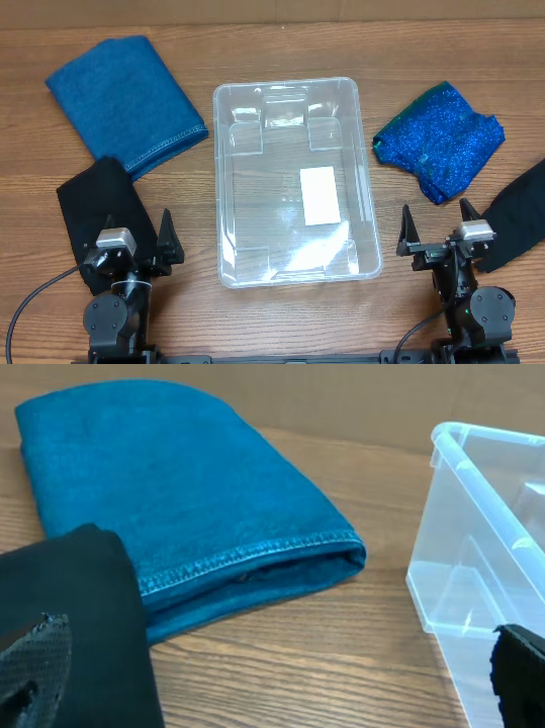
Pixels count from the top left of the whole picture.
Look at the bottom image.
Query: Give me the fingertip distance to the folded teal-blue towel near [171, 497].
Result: Measured at the fingertips, my distance to the folded teal-blue towel near [171, 497] is 26.2 cm.
